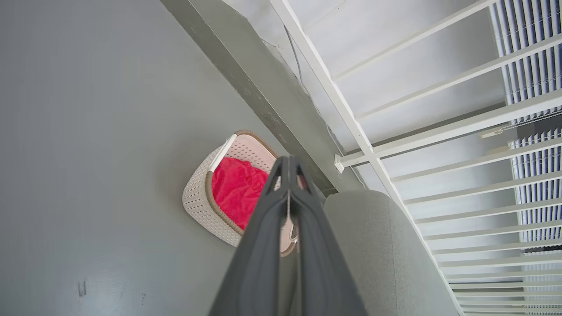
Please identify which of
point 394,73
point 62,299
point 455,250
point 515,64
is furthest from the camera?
point 455,250

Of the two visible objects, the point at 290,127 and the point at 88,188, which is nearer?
the point at 88,188

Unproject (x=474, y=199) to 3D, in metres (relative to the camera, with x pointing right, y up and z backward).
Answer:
(0.977, -0.251, -1.039)

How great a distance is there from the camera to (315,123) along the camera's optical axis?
3.301ft

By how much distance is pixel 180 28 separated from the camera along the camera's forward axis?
0.635 m

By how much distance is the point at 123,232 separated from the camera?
0.383 m

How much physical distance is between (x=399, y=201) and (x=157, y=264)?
1105 mm

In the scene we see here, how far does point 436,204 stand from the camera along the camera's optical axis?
44.46 inches

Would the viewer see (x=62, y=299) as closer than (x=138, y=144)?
Yes

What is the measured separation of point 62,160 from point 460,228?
66.40 inches

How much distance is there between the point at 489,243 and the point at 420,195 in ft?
1.742

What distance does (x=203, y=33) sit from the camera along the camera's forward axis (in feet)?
2.088

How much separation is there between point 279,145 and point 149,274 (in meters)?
0.571

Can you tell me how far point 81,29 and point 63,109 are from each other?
19.2 centimetres

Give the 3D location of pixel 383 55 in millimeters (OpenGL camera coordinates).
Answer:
(328, 301, -675)

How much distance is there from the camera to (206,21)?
62.0cm

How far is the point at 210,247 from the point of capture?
498mm

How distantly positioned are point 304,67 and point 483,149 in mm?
914

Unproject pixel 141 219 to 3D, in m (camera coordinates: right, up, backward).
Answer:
(-0.273, -0.136, -0.411)

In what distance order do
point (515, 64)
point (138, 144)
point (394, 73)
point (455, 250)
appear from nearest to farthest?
point (138, 144)
point (515, 64)
point (394, 73)
point (455, 250)

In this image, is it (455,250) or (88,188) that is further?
(455,250)

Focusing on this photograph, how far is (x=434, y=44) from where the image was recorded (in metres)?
0.806

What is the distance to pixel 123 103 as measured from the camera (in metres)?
0.450
